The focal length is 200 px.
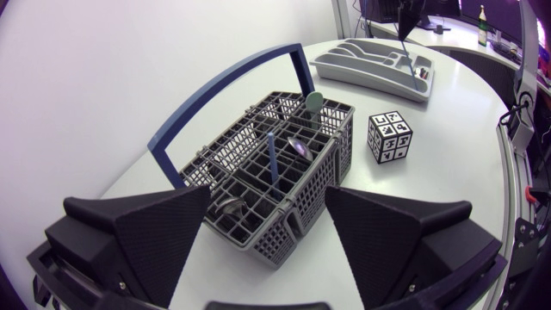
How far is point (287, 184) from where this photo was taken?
0.19m

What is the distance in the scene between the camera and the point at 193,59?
59.8 cm

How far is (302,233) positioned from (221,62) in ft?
2.14

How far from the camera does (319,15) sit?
40.03 inches

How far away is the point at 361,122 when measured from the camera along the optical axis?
15.01 inches

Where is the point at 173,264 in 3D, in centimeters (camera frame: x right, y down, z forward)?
(-3.9, 5.2, 6.3)

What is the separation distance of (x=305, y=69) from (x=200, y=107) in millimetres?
154

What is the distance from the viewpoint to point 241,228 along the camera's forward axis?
16.2 centimetres

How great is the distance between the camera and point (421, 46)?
64.5cm

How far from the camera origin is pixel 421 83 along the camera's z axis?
1.248 ft

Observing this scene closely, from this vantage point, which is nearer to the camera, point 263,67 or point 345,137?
point 345,137

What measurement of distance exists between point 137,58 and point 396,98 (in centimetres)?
73.1

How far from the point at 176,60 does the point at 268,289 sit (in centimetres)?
65.1

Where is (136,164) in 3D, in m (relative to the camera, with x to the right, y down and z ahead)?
(-0.413, 0.077, 0.513)

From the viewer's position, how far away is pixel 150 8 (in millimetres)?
416

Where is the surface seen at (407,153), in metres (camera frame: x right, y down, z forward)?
(0.255, 0.024, 0.288)

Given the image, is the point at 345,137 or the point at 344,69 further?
the point at 344,69

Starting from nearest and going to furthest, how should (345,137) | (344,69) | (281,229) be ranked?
(281,229), (345,137), (344,69)

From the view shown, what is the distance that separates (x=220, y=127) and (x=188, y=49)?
0.31 meters

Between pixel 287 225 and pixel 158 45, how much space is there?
610mm

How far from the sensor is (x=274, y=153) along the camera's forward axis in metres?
0.16

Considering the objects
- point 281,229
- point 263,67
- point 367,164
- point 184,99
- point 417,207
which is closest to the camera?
point 417,207
